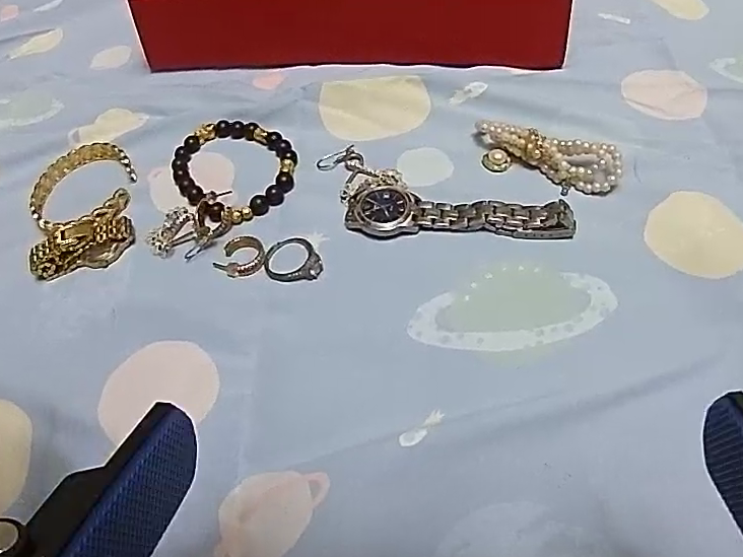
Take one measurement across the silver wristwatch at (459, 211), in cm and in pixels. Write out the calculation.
True size ≈ 9.2 cm
Edge pixels: (346, 210), (573, 212)
Apparent size = √((573 − 346)² + (212 − 210)²) = 227 px
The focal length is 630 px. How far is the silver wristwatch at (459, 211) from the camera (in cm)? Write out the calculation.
Depth = focal length × true size / apparent size = 630 × 9.2 / 227 = 25.5 cm
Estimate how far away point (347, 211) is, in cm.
25.2
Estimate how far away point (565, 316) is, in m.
0.216
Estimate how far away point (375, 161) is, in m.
0.274
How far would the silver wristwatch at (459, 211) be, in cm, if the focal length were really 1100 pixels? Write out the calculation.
Depth = focal length × true size / apparent size = 1100 × 9.2 / 227 = 44.6 cm
